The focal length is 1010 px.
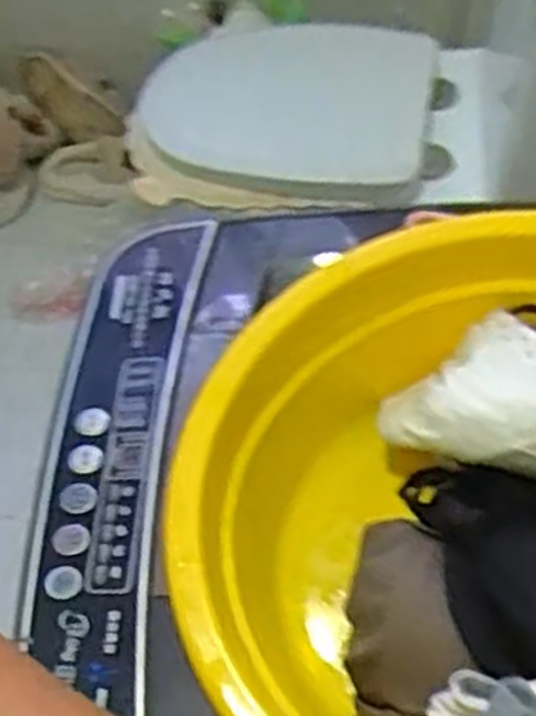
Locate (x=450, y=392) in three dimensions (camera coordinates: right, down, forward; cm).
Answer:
(10.4, 2.1, 59.5)

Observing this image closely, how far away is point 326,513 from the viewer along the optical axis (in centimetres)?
64.1

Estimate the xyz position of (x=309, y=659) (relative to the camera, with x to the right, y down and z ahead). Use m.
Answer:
(0.026, 0.182, 0.597)

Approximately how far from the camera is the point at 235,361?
1.883 feet

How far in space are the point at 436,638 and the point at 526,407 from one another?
5.30 inches

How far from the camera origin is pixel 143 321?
0.79 metres

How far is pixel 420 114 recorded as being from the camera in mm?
1645

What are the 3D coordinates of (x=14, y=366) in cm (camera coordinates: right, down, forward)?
(-45.1, 1.6, 178.8)

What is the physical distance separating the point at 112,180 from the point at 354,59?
555 mm

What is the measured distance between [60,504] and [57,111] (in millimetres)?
1435

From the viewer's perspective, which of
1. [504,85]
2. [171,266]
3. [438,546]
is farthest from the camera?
[504,85]

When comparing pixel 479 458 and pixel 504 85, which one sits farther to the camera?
pixel 504 85

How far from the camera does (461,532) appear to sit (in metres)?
0.54

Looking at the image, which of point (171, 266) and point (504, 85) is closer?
point (171, 266)

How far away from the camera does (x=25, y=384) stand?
1760 mm

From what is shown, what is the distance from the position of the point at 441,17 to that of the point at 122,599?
4.904ft

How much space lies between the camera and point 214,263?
811 millimetres

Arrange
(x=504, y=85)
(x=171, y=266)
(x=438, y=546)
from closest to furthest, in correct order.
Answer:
(x=438, y=546), (x=171, y=266), (x=504, y=85)

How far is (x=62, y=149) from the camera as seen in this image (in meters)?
1.98

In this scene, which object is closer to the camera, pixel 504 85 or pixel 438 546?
pixel 438 546

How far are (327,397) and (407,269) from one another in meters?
0.09

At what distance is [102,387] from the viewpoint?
75.7 centimetres

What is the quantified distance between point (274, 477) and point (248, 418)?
4.7 cm
